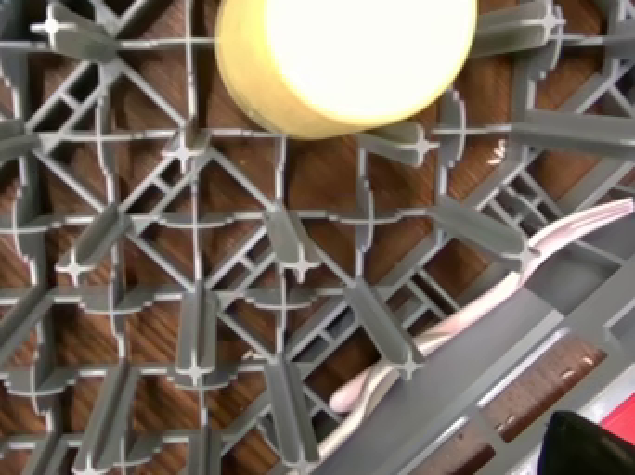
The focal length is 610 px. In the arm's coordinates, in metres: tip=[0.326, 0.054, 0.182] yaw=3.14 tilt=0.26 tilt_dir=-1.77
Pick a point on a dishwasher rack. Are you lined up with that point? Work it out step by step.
Dishwasher rack: at (142, 269)
Where the gripper would land: (229, 224)
Offset right in the image ≈ -0.040 m
Offset up in the image ≈ -0.022 m
Image right, in the arm's axes = (cos(yaw), sin(yaw)) = (cos(3.14), sin(3.14)) = (-1.000, 0.002)
Image up, in the arm's axes = (-sin(yaw), cos(yaw)) = (-0.002, -1.000)
Move = offset right × image right + offset up × image up = -0.040 × (-1.000, 0.002) + (-0.022) × (-0.002, -1.000) = (0.040, 0.022) m
Goal = tip + move = (0.326, 0.054) + (0.040, 0.022) = (0.366, 0.076) m
Distance to move = √(0.040² + 0.022²) = 0.046 m
Lined up (within 0.02 m)? 0.046 ≥ 0.02, so no
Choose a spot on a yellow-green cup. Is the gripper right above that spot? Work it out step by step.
Yellow-green cup: at (346, 15)
Where the gripper would land: (229, 224)
Offset right in the image ≈ 0.029 m
Offset up in the image ≈ 0.075 m
Image right, in the arm's axes = (cos(yaw), sin(yaw)) = (cos(3.14), sin(3.14)) = (-1.000, 0.002)
Image up, in the arm's axes = (-sin(yaw), cos(yaw)) = (-0.002, -1.000)
Move = offset right × image right + offset up × image up = 0.029 × (-1.000, 0.002) + 0.075 × (-0.002, -1.000) = (-0.029, -0.075) m
Goal = tip + move = (0.326, 0.054) + (-0.029, -0.075) = (0.297, -0.021) m
Distance to move = √((-0.029)² + (-0.075)²) = 0.080 m
Lined up (within 0.02 m)? 0.080 ≥ 0.02, so no
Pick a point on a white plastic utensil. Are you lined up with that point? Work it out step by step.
White plastic utensil: at (494, 295)
Where the gripper would land: (229, 224)
Offset right in the image ≈ 0.116 m
Offset up in the image ≈ -0.029 m
Image right, in the arm's axes = (cos(yaw), sin(yaw)) = (cos(3.14), sin(3.14)) = (-1.000, 0.002)
Image up, in the arm's axes = (-sin(yaw), cos(yaw)) = (-0.002, -1.000)
Move = offset right × image right + offset up × image up = 0.116 × (-1.000, 0.002) + (-0.029) × (-0.002, -1.000) = (-0.116, 0.029) m
Goal = tip + move = (0.326, 0.054) + (-0.116, 0.029) = (0.210, 0.083) m
Distance to move = √((-0.116)² + 0.029²) = 0.120 m
Lined up (within 0.02 m)? 0.120 ≥ 0.02, so no
